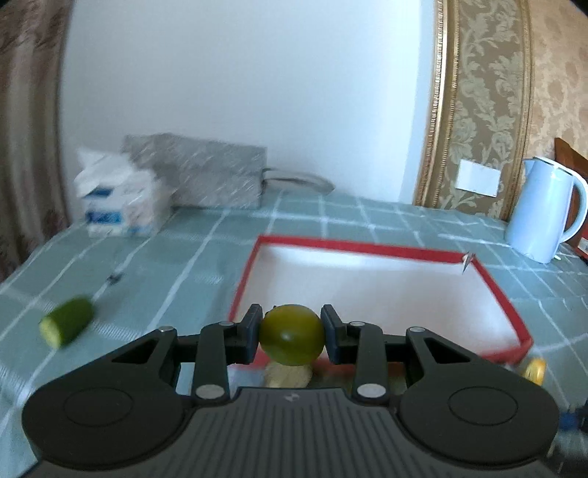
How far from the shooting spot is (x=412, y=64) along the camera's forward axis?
631mm

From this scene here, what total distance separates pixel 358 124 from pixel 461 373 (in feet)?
2.567

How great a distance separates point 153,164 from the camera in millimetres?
456

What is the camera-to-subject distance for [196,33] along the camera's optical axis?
0.598 metres

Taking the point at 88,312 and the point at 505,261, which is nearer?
the point at 88,312

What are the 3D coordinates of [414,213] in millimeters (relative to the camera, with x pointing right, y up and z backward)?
(293, 75, -610)

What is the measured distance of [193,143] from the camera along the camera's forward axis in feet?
1.539

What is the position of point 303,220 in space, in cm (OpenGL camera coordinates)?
(2.0, 4.6, -49.8)

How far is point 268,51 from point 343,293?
0.693 m

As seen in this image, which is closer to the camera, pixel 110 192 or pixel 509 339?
pixel 509 339

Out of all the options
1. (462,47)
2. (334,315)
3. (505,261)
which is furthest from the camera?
(462,47)

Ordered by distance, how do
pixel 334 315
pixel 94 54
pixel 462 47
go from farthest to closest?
pixel 94 54 → pixel 462 47 → pixel 334 315

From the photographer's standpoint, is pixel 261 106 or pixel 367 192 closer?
pixel 261 106

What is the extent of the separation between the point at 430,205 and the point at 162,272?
2.349 feet

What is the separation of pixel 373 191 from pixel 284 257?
1.795 feet

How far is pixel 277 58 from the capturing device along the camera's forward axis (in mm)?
644

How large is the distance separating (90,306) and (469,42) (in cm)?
101.2

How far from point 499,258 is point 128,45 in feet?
3.854

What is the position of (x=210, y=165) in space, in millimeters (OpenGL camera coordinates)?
(-153, 150, -484)

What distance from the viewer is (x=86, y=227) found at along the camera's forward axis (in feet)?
1.315

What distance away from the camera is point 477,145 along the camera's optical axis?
2.120 ft

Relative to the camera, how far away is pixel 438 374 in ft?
0.204

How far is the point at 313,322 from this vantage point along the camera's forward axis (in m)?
0.128
